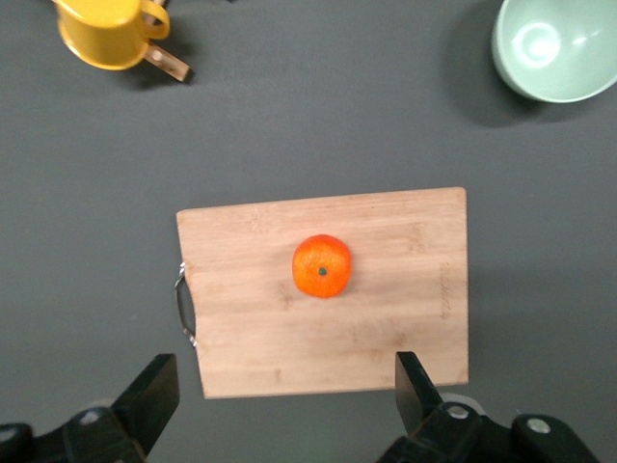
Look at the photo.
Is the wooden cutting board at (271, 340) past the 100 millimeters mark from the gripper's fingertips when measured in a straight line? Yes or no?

yes

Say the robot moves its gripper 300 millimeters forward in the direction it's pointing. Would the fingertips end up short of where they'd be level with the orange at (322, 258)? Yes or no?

no

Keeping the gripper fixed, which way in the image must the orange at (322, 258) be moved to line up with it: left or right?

left

